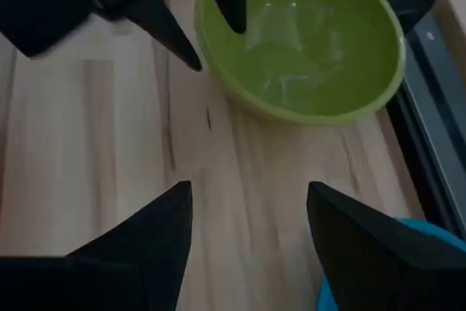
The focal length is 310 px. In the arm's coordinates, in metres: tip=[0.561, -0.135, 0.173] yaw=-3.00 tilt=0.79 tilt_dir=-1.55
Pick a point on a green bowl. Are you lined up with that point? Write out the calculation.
Green bowl: pixel (302, 49)
Where the gripper would land, going straight down: (205, 244)
Offset right in the image ≈ 0.098 m
Offset up in the image ≈ 0.199 m
Image right, in the arm's axes = (cos(yaw), sin(yaw)) = (cos(-3.00), sin(-3.00)) = (-0.990, -0.141)
Image up, in the arm's axes = (-sin(yaw), cos(yaw)) = (0.141, -0.990)
Move = offset right × image right + offset up × image up = 0.098 × (-0.990, -0.141) + 0.199 × (0.141, -0.990) = (-0.069, -0.211) m
New position = tip + move = (0.561, -0.135) + (-0.069, -0.211) = (0.492, -0.346) m
Distance to move = √((-0.069)² + (-0.211)²) = 0.222 m
Lined up (within 0.02 m)? 0.222 ≥ 0.02, so no
